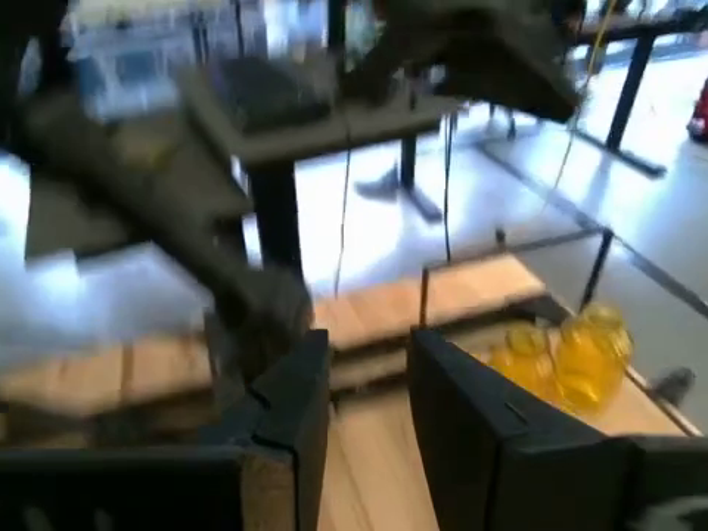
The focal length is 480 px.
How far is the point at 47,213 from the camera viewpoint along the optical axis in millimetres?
774

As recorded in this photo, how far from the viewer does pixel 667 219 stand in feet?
7.690

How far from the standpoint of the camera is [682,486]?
3.6 centimetres

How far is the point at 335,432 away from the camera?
0.507 metres

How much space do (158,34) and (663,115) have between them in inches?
126.70

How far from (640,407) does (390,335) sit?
0.271m

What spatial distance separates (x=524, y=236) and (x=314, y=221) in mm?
999

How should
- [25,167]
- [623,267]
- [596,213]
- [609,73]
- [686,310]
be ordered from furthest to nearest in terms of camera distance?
1. [609,73]
2. [596,213]
3. [623,267]
4. [686,310]
5. [25,167]

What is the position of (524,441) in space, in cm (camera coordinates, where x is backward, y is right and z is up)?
(-6.0, 2.1, -2.2)

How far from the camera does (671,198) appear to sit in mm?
2491

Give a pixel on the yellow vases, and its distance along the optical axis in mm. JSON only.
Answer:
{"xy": [567, 359], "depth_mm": 463}

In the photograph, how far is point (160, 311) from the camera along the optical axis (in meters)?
1.865

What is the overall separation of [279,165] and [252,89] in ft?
0.783

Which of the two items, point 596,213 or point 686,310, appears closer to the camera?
point 686,310

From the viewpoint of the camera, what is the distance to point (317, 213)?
2472 millimetres

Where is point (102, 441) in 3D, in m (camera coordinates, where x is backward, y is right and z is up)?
(-0.434, -0.238, -0.166)

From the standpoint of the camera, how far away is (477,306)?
65.2 centimetres

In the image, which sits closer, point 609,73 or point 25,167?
point 25,167
